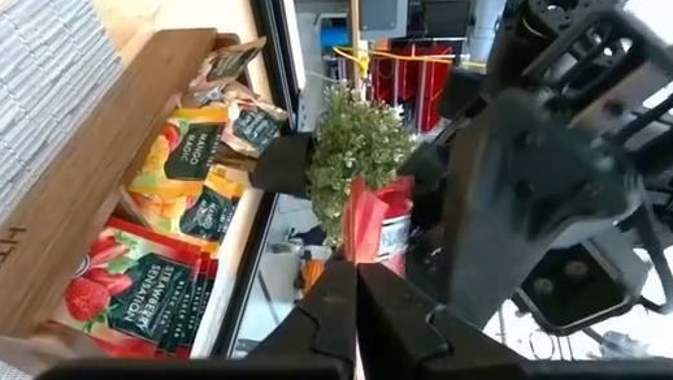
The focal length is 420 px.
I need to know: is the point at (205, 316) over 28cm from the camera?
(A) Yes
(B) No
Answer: (A) Yes
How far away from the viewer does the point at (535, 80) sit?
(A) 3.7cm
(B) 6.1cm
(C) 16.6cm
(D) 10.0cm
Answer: (C) 16.6cm
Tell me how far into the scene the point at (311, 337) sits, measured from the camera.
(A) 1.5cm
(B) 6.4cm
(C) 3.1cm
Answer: (B) 6.4cm
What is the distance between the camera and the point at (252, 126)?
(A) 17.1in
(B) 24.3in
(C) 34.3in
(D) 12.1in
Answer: (D) 12.1in
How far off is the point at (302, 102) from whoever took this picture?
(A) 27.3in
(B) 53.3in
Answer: (A) 27.3in
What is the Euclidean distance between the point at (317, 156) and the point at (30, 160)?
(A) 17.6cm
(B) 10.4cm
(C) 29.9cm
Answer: (C) 29.9cm
